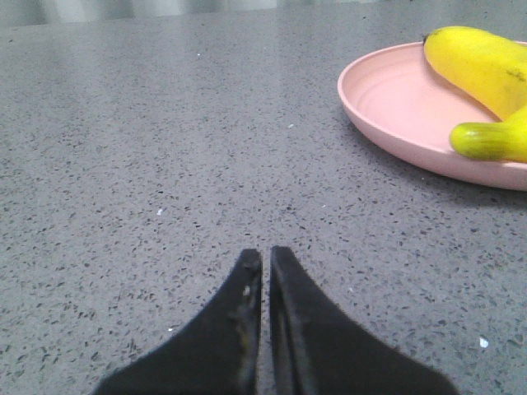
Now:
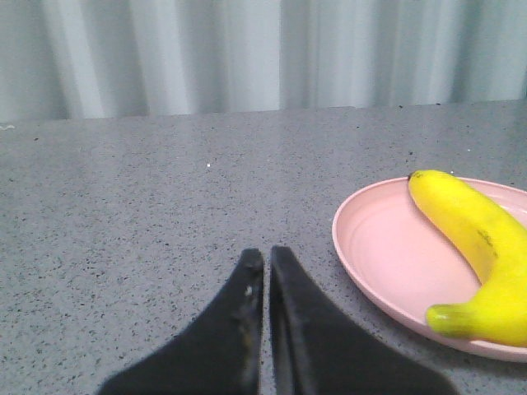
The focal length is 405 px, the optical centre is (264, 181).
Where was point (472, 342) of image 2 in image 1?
[505, 166]
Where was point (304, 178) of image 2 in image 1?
[305, 60]
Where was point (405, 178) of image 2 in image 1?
[420, 43]
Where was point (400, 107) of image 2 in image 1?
[410, 1]
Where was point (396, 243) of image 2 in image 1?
[410, 105]
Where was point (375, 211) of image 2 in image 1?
[385, 79]
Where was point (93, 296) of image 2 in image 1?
[70, 161]
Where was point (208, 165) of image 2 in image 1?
[199, 54]
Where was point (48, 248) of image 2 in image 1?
[22, 124]
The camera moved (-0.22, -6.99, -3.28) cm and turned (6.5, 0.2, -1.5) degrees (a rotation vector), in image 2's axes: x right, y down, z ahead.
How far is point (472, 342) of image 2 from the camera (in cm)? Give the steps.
Match in image 1: (505, 166)
Lens distortion: small
With the camera's turn undone = (505, 166) rotated by (-6.5, -0.2, 1.5) degrees = (504, 218)
Shift in y = 218 − 342 = -124 px
Pixels from centre = 218 − 181 = 37 px
Depth = (focal length × move down − pixels from centre × move ahead) / shift = (405 × (-6.99) − 37 × (-3.28)) / (-124) = (-2830.95 − (-121.36)) / (-124) = -2709.59 / (-124) = 21.9 cm
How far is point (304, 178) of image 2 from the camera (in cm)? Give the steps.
Match in image 1: (305, 60)
Lens distortion: small
With the camera's turn undone = (305, 60) rotated by (-6.5, -0.2, 1.5) degrees = (305, 110)
Shift in y = 110 − 178 = -68 px
Pixels from centre = 110 − 181 = -71 px
Depth = (focal length × move down − pixels from centre × move ahead) / shift = (405 × (-6.99) − (-71) × (-3.28)) / (-68) = (-2830.95 − 232.88) / (-68) = -3063.83 / (-68) = 45.1 cm
